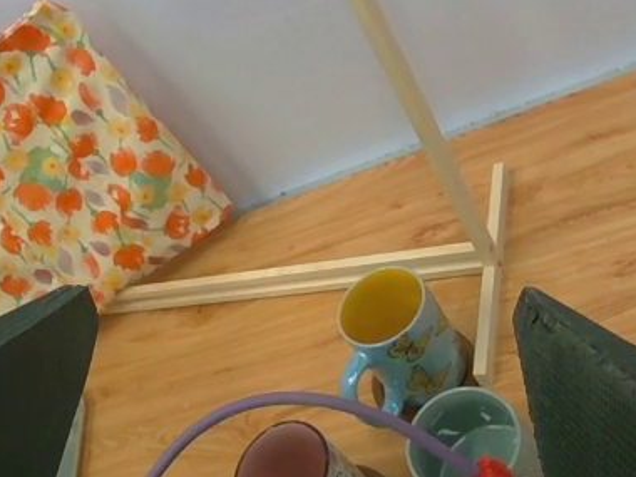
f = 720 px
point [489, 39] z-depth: 853 millimetres
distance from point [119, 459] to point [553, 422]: 801 millimetres
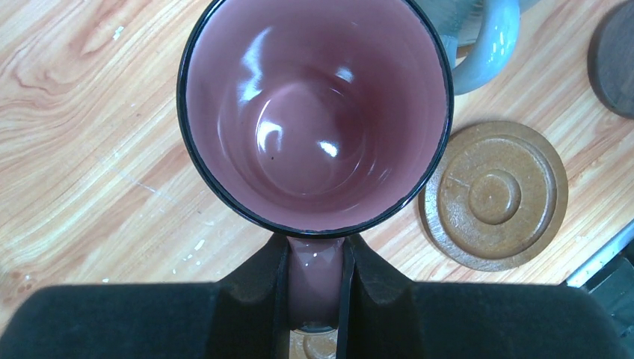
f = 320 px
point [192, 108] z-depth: 98 millimetres
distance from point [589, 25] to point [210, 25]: 279 millimetres
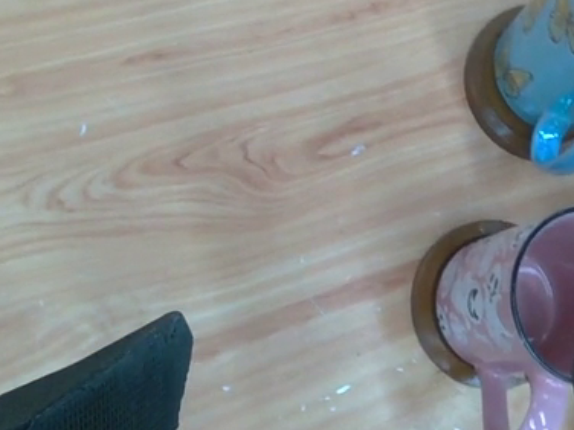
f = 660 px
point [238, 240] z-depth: 411 millimetres
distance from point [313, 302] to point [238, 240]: 60 millimetres
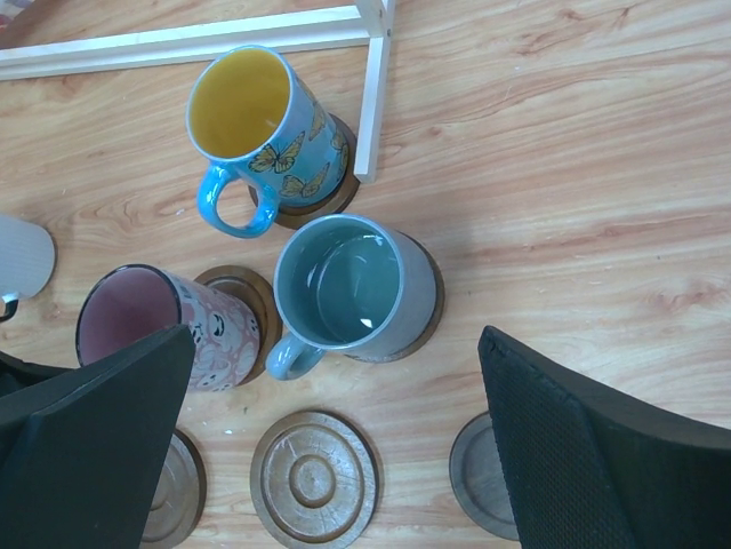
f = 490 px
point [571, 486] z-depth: 87 millimetres
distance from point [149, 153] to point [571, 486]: 525 millimetres
